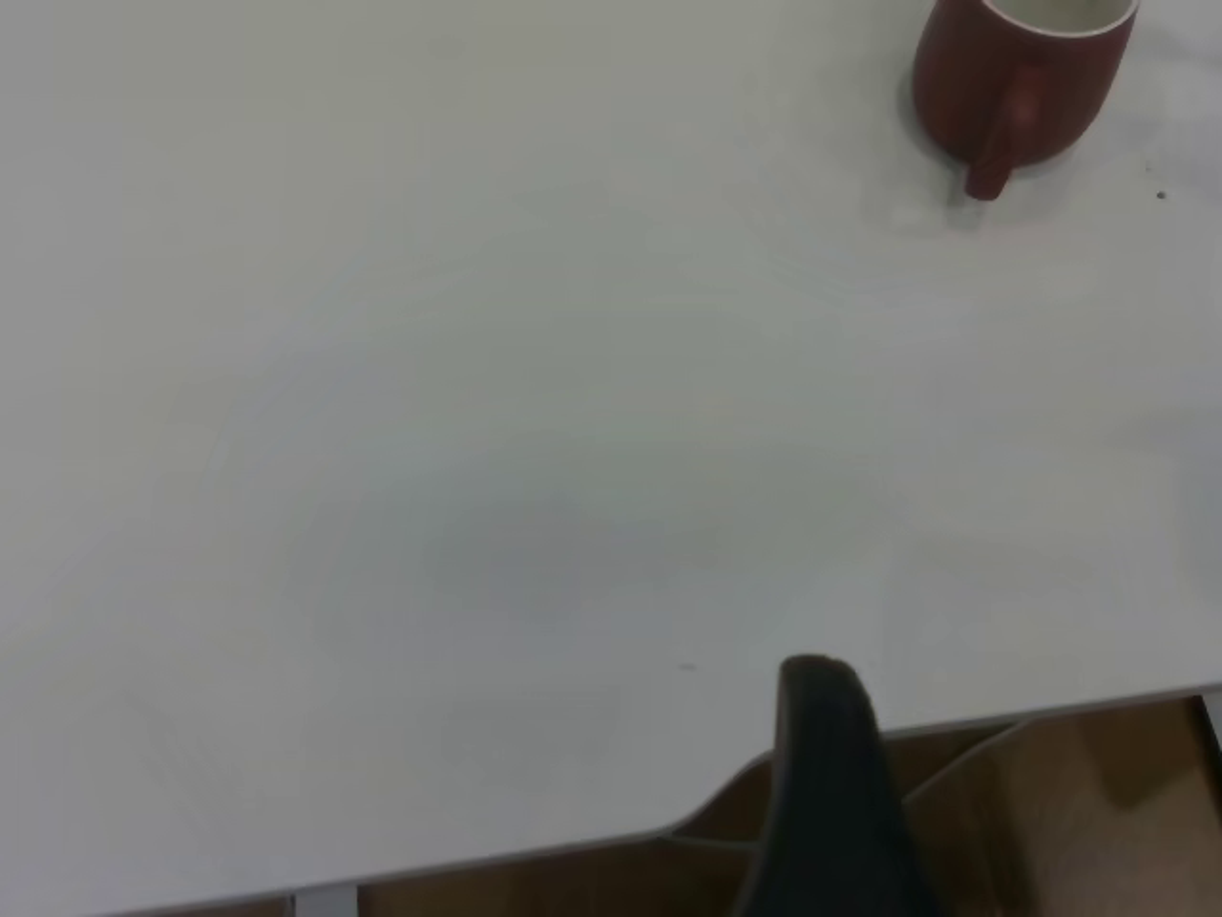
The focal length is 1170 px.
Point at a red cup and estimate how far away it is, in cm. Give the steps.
Position in the image: (1022, 77)
Opposite edges: (913, 100), (1104, 100)
Apparent size = 1104 - 913 = 191 px
True size ~ 8.7 cm
Depth = focal length * true size / apparent size = 1170 * 8.7 / 191 = 53.3 cm
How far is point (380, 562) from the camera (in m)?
0.483
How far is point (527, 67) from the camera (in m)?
0.600
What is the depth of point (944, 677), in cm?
46.7
